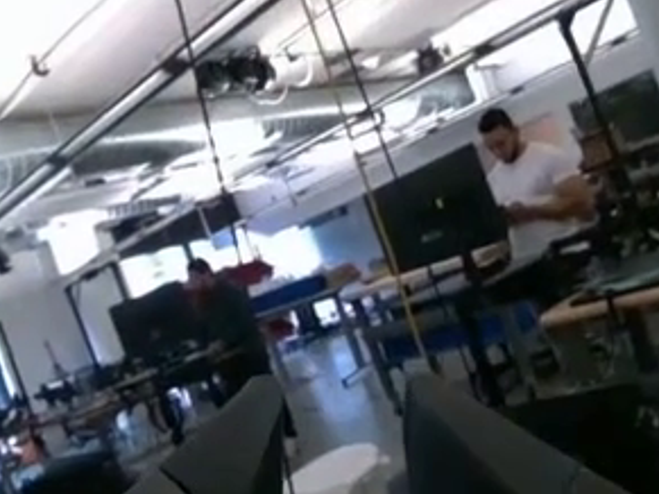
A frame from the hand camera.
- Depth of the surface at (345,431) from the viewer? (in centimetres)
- 502 centimetres.
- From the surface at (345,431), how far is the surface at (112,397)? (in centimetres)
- Somewhere around 169 centimetres.
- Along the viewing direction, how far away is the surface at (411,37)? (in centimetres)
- It's 565 centimetres away.
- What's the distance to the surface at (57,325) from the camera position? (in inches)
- About 215 inches.
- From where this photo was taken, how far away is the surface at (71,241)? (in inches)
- Somewhere near 221 inches.
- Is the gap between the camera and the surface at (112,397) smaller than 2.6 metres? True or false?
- false
